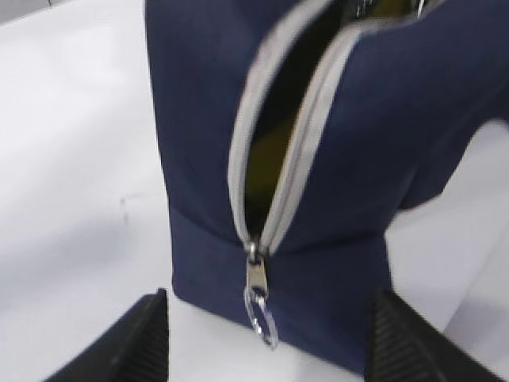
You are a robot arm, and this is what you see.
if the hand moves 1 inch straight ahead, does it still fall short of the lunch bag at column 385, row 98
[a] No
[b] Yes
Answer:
b
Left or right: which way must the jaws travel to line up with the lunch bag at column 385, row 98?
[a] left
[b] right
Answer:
b
